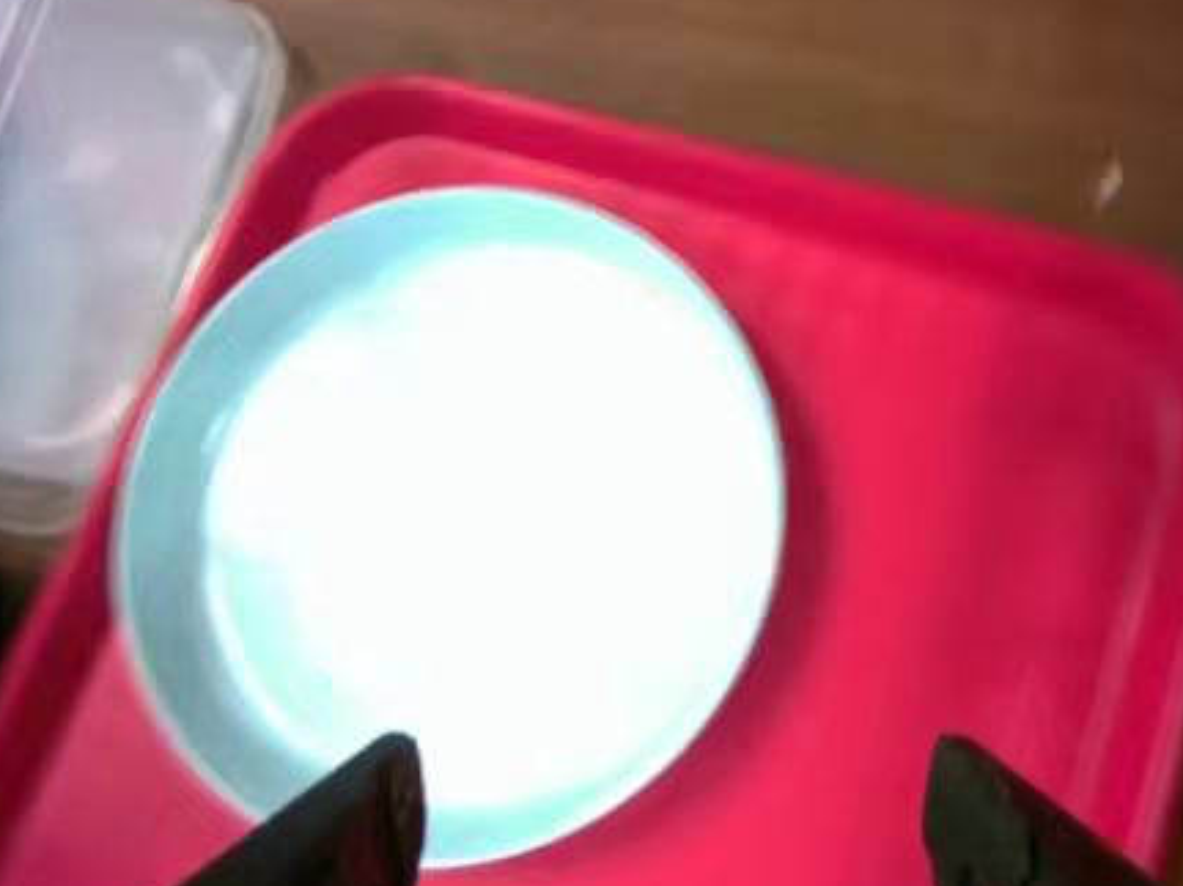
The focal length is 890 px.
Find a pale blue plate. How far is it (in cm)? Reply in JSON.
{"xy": [451, 508], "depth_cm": 26.1}
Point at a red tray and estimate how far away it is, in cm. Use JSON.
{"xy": [1011, 453], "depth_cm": 24.7}
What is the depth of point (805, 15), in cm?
29.5
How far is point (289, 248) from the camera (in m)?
0.265
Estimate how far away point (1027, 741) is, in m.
0.229
